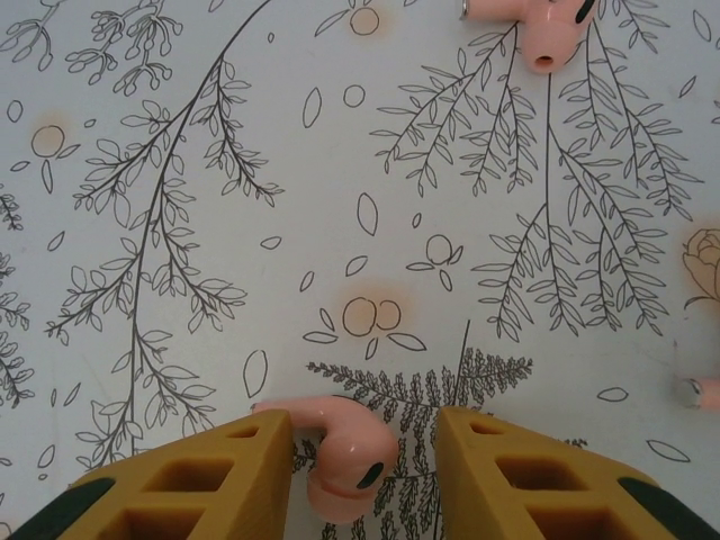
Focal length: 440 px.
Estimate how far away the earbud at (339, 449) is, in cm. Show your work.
Actual size ≈ 2.5 cm
Endpoints: (307, 397), (373, 502)
Size in pixels = √((373 − 307)² + (502 − 397)²) = 124 px
Depth = focal length × actual size ÷ size in pixels = 440 × 2.5 ÷ 124 = 8.9 cm
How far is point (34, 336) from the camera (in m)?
0.105
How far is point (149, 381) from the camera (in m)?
0.101
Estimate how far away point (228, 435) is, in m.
0.078
